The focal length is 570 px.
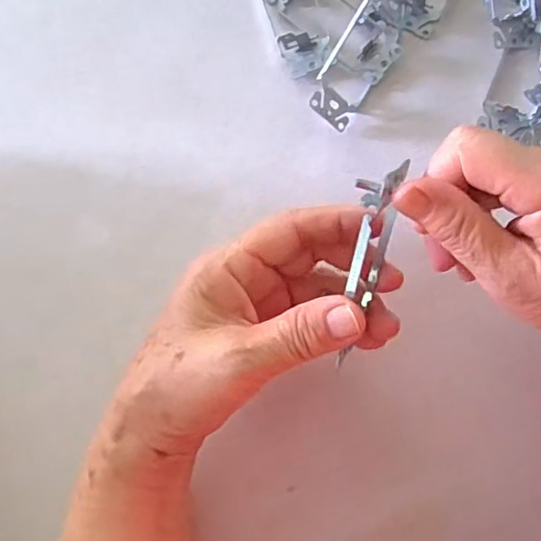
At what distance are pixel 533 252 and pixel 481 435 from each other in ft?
0.52

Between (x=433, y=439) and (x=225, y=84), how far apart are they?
265mm

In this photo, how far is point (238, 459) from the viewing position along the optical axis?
34.5 centimetres

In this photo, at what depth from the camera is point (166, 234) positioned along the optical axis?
0.37 m

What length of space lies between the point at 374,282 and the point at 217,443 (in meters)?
0.13

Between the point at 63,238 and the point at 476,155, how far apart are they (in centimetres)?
26.7

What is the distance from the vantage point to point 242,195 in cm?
36.9

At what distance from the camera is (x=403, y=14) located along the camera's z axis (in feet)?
1.21

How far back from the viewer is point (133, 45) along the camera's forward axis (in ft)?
1.30

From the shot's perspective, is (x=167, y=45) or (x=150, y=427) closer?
(x=150, y=427)

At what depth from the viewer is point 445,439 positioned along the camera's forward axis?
344 millimetres

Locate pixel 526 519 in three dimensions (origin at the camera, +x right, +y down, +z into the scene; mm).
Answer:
(156, 149, 343)

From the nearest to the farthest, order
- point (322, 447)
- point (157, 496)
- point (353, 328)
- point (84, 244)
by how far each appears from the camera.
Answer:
1. point (353, 328)
2. point (157, 496)
3. point (322, 447)
4. point (84, 244)

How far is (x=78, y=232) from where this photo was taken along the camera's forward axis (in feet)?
1.25

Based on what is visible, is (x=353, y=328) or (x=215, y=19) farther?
(x=215, y=19)

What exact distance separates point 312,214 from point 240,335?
68 mm

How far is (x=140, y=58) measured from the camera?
0.39 m

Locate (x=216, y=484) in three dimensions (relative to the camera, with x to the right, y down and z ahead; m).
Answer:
(-0.027, 0.119, 0.345)

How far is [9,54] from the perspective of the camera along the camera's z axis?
1.347ft

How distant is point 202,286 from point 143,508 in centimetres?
10.8

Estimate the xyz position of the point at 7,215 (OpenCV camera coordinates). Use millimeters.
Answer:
(-164, -38, 385)

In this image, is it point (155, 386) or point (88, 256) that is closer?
point (155, 386)

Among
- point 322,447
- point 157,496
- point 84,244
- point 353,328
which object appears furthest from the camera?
point 84,244
